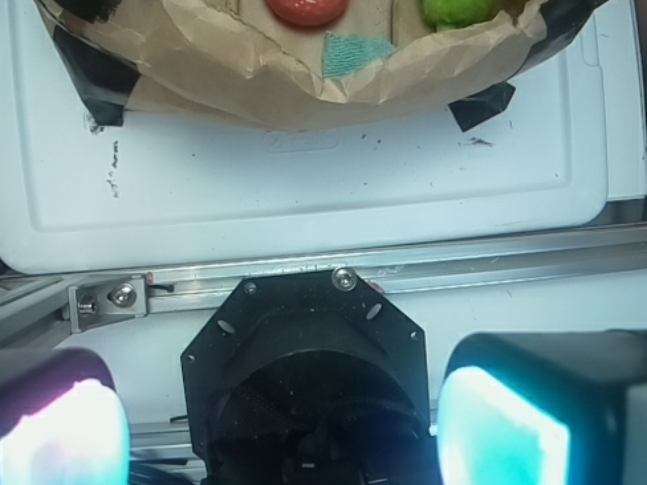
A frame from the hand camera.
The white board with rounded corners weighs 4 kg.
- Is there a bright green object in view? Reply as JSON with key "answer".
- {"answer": "yes"}
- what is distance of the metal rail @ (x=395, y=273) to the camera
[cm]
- 29.3 centimeters
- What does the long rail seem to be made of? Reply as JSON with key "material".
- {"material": "metal"}
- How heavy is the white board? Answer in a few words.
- 4 kg
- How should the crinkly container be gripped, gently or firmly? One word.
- Gently
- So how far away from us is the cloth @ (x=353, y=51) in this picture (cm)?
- 27.8 centimeters
